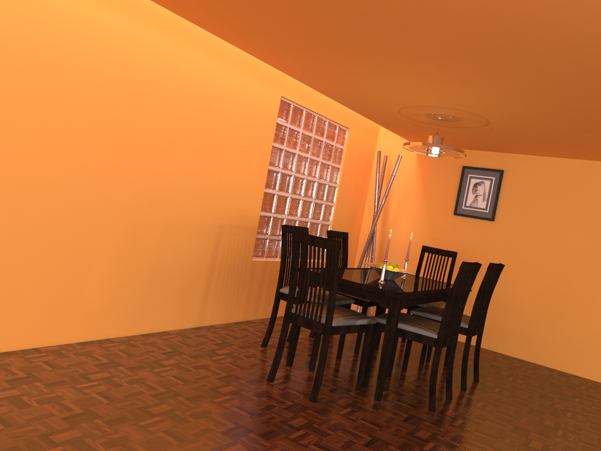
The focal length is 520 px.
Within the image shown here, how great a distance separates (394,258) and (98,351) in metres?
3.09

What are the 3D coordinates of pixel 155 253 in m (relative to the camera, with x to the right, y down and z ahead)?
(-0.87, 0.17, 3.13)

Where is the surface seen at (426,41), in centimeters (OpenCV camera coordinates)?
(53, -78, 221)

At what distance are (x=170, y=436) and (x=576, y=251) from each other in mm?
3584

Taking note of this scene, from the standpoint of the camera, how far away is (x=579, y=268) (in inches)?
165

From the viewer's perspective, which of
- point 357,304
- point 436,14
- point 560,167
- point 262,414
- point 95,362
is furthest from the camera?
point 560,167

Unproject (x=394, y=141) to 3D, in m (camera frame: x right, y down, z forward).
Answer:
(0.93, -0.83, 5.16)

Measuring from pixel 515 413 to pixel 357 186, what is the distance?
104 inches

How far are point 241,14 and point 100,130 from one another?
0.98 meters

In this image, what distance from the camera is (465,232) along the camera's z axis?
4711 millimetres

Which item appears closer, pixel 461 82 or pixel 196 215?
pixel 461 82

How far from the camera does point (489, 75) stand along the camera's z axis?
98.9 inches

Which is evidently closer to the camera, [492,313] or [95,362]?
[95,362]

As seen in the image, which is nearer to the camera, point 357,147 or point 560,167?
point 560,167

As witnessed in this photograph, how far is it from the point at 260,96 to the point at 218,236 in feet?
3.40

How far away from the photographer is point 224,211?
357cm

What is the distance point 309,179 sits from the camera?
14.4 ft

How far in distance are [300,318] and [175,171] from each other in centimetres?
120

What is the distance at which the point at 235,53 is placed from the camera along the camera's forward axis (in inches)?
134

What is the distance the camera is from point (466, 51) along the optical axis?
7.38ft

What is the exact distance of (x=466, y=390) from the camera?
3.20 meters

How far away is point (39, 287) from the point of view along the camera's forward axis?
256cm

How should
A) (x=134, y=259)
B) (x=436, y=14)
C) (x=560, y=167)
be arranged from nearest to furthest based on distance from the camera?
1. (x=436, y=14)
2. (x=134, y=259)
3. (x=560, y=167)
